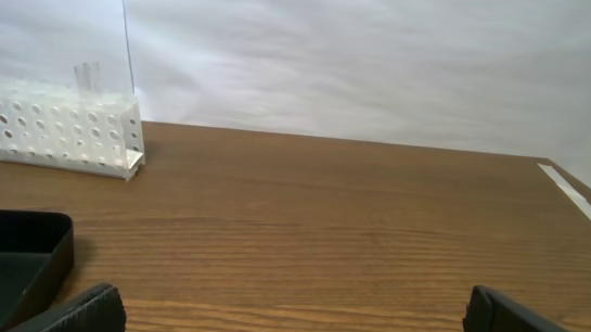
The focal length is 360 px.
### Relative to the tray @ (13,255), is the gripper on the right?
Yep.

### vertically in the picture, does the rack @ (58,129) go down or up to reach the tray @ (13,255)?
down

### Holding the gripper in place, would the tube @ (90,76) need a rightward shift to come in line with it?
Yep.

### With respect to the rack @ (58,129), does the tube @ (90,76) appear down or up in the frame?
up

